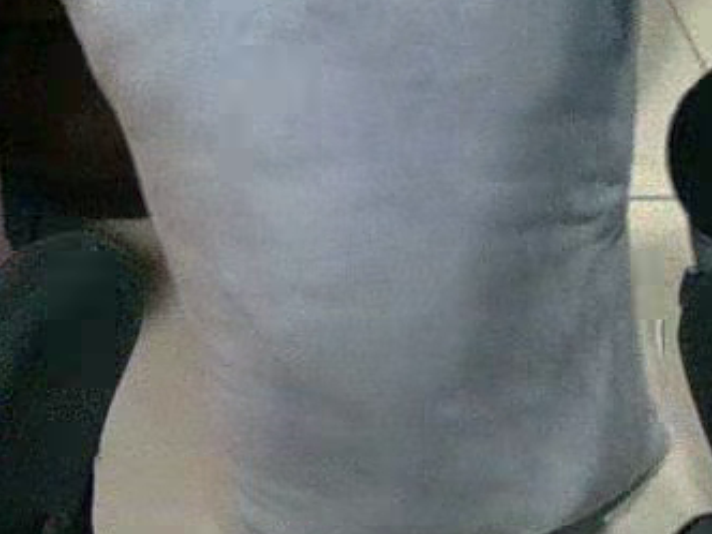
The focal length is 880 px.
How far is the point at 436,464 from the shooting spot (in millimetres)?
419

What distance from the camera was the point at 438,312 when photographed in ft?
1.219

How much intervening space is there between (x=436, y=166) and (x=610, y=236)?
3.85 inches

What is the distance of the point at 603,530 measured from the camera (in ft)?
1.769

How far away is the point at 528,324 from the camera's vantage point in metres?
0.388

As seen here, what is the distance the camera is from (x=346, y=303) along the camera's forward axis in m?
0.372

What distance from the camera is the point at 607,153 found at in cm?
37.1

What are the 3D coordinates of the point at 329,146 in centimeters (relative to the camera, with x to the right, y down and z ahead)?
(-1.1, -4.7, 34.2)

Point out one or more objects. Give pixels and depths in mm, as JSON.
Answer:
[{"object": "grey pillow", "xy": [365, 176], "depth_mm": 346}]

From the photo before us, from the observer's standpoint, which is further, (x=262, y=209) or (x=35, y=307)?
(x=262, y=209)

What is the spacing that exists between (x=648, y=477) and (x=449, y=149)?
12.47 inches

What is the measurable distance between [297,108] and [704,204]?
19.0 cm

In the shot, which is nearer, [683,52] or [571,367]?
[571,367]

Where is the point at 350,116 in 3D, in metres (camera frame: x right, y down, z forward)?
(-0.002, -0.058, 0.336)

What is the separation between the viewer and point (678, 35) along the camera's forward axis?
816 mm

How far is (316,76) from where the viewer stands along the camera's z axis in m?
0.331

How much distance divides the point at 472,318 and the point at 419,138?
85mm

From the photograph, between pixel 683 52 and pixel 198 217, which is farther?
pixel 683 52
